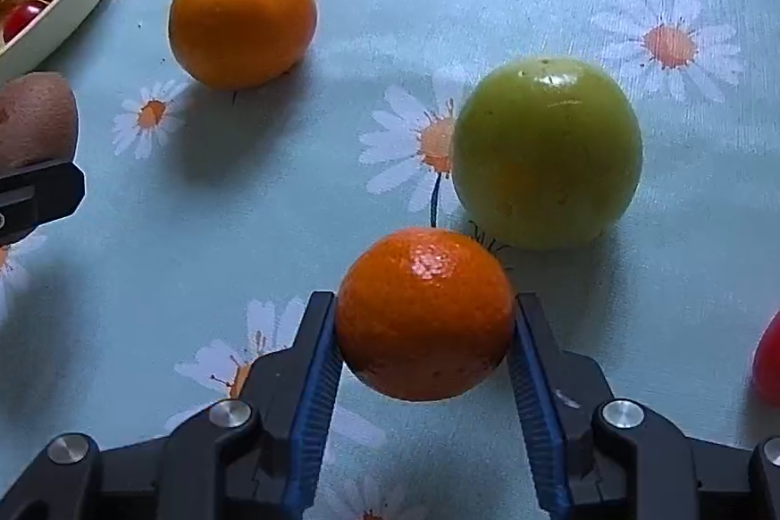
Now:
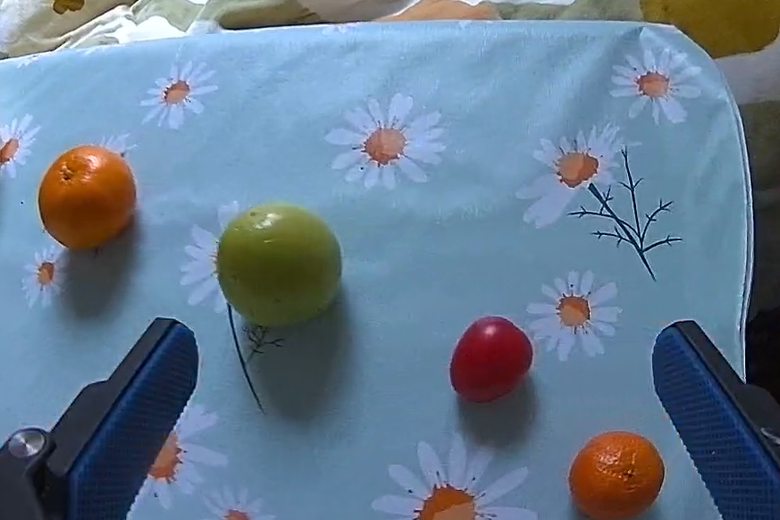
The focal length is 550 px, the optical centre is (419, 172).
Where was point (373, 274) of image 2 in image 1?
[654, 202]
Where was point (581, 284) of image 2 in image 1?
out of view
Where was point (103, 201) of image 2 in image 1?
[268, 22]
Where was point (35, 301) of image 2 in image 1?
[126, 148]
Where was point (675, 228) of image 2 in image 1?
out of view
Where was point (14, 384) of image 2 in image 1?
[65, 254]
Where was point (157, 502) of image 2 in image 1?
hidden
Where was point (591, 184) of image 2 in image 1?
out of view
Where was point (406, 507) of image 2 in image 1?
out of view
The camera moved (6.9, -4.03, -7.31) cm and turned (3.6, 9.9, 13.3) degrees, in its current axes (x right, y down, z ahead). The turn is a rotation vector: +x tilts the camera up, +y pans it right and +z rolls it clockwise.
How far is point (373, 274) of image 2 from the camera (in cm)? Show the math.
In image 1: (654, 202)
Lens distortion: too large to triangulate
Estimated depth ≈ 24.9 cm
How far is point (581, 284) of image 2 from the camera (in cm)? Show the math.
In image 1: out of view, so can't triangulate
Estimated depth ≈ 23.5 cm
